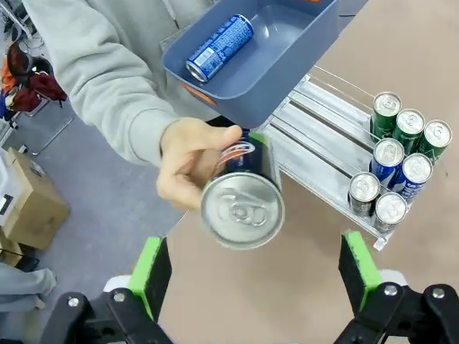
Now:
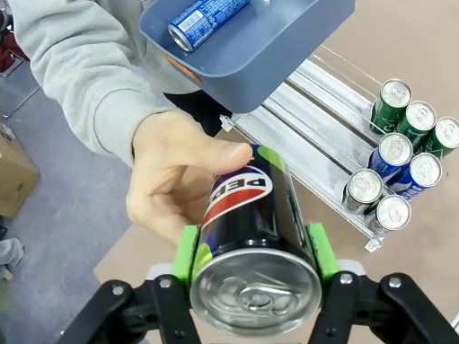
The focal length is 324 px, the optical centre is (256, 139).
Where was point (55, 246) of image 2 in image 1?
[87, 275]
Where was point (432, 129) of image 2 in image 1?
[422, 132]
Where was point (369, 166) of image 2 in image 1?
[369, 171]
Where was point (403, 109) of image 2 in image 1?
[394, 117]
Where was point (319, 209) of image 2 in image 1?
[330, 215]
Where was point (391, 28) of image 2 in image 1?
[386, 47]
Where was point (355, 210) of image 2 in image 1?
[361, 212]
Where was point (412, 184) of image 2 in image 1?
[407, 182]
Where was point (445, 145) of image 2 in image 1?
[435, 144]
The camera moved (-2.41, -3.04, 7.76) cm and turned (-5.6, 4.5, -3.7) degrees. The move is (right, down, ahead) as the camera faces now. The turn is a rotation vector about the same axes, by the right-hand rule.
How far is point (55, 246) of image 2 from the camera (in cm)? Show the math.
In image 1: (87, 275)
Lens distortion: too large to triangulate
Depth by eye ≈ 154.4 cm
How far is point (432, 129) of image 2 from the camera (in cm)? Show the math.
In image 1: (422, 132)
Lens distortion: too large to triangulate
Depth by eye ≈ 45.3 cm
